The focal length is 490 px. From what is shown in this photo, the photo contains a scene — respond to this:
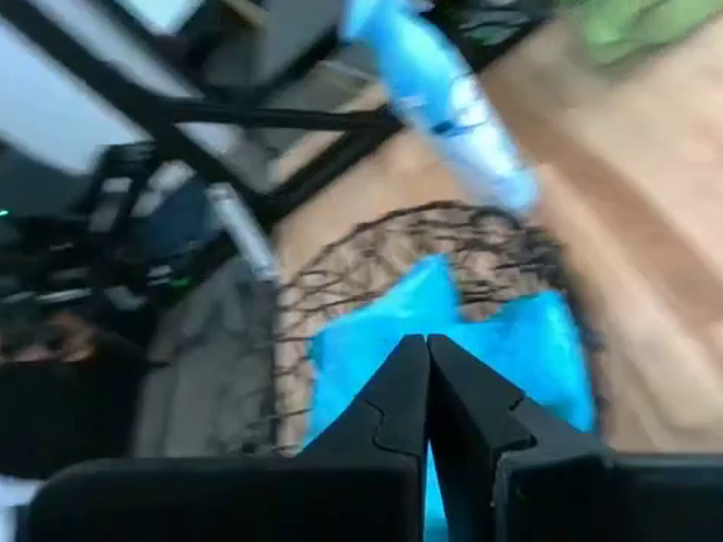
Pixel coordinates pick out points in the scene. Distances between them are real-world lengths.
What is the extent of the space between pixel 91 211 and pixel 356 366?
60.5 cm

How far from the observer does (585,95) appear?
19.45 inches

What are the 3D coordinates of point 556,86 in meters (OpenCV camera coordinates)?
(0.217, -0.205, 0.530)

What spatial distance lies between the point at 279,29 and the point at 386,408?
1.25m

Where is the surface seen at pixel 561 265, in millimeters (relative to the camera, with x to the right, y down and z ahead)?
(115, -3, 275)

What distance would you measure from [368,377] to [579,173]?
276 mm

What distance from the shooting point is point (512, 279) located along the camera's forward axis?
0.38 metres

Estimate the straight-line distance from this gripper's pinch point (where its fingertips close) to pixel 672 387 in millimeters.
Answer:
272

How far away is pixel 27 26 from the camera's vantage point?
53.8cm

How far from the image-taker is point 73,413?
204.1 cm

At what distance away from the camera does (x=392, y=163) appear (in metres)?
0.65

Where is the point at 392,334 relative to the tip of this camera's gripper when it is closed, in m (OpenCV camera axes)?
(0.006, 0.025, 0.230)

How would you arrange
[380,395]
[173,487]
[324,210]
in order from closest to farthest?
[173,487], [380,395], [324,210]

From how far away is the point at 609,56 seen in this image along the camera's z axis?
47.3 cm

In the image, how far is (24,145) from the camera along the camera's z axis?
8.336 ft

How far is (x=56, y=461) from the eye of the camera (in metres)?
1.90

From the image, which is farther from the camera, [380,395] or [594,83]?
[594,83]

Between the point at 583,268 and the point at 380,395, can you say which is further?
the point at 583,268

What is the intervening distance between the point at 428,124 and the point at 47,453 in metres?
2.11

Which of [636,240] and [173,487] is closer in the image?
[173,487]

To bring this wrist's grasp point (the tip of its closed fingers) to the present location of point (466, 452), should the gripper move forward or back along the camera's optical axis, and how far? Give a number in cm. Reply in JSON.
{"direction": "back", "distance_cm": 3.6}

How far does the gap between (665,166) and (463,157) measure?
6.55 inches

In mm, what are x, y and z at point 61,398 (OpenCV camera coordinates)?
(-1229, 522, 2042)

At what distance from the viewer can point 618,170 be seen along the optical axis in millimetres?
418

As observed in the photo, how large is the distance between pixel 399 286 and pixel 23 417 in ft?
6.85

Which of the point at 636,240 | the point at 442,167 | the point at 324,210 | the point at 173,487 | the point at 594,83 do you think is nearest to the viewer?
the point at 173,487

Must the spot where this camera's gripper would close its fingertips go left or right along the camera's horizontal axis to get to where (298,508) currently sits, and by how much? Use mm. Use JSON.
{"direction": "left", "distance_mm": 20}
